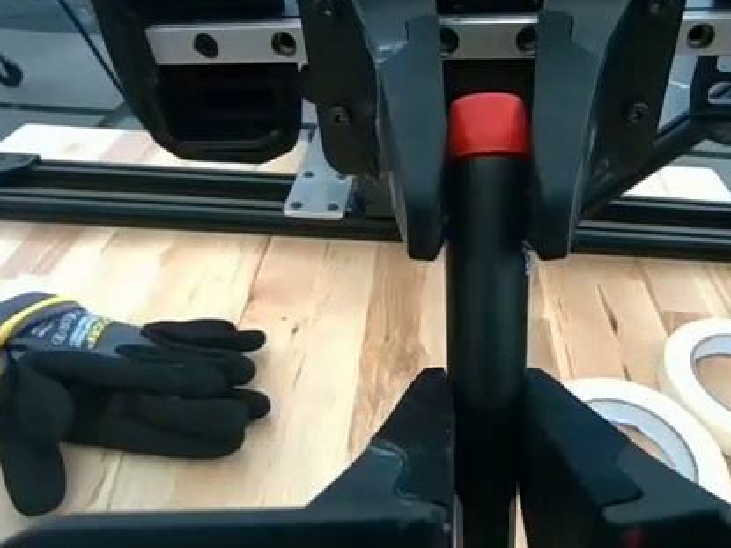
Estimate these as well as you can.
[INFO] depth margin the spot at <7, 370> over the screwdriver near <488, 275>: 25 centimeters
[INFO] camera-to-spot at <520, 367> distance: 9 centimeters
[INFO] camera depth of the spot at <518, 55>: 14 centimeters
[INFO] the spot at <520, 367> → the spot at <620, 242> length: 43 centimeters
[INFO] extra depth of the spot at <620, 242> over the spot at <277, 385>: 10 centimeters
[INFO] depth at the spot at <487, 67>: 14 centimeters
